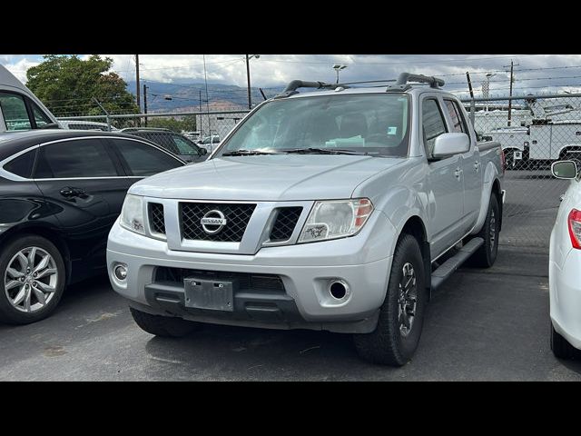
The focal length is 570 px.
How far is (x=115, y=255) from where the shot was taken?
3.73 m

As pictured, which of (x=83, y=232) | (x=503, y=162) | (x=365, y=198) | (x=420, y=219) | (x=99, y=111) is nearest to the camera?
(x=365, y=198)

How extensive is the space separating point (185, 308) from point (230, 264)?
436 mm

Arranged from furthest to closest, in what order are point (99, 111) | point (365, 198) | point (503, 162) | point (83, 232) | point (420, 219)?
1. point (99, 111)
2. point (503, 162)
3. point (83, 232)
4. point (420, 219)
5. point (365, 198)

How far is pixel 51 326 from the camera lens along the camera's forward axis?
480 cm

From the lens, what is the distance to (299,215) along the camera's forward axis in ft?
10.7

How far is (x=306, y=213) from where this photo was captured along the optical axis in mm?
3234

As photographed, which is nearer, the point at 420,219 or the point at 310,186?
the point at 310,186

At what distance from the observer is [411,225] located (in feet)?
12.9

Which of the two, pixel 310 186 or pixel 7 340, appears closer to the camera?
pixel 310 186

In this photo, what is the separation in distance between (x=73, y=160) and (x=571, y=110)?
55.4 feet

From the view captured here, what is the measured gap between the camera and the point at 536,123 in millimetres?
18016

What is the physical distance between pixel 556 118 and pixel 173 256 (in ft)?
58.4

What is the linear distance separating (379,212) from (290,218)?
1.72 feet

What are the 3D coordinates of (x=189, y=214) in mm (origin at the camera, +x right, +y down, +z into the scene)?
(-622, -20, 3490)

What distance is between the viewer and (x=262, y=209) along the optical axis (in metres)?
3.26

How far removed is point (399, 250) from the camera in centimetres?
355

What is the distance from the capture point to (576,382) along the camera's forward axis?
11.3ft

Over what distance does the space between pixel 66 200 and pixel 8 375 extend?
1.84m

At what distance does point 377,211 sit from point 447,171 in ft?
5.37

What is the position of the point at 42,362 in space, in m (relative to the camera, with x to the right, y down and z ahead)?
(-1.75, 1.02, 4.02)

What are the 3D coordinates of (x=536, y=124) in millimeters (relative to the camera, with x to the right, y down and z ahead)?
(7700, -2907, 17750)

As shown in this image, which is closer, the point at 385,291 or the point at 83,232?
the point at 385,291
